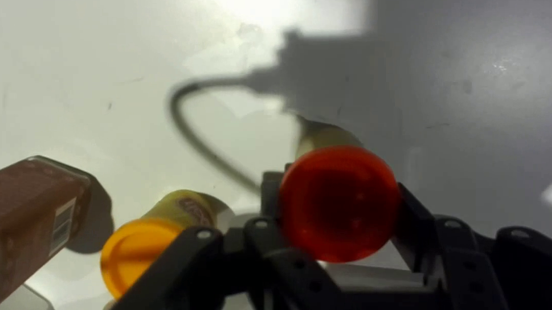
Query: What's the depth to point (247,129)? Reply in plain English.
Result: Close to 8.1 inches.
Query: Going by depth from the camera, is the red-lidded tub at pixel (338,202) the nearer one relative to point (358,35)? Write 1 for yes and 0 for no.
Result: 1
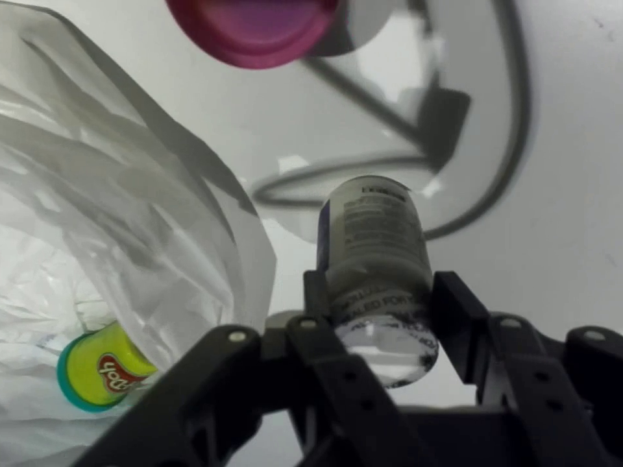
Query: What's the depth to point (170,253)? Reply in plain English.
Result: Close to 7.5 inches.
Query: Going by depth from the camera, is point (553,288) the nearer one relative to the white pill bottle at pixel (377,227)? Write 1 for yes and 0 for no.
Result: 0
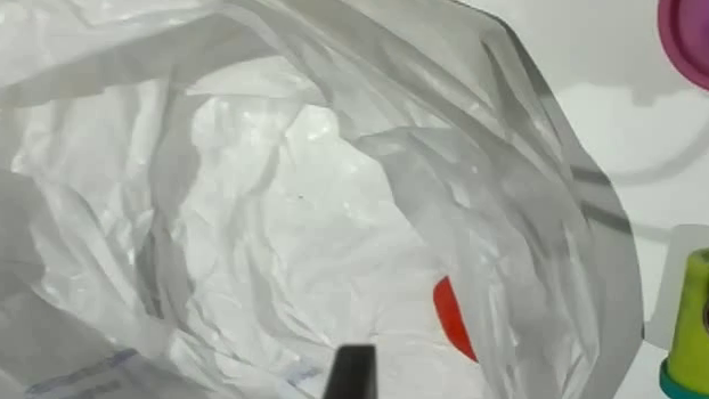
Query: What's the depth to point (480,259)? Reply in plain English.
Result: Close to 12.6 inches.
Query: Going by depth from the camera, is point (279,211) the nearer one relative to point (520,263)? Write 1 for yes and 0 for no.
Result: 0
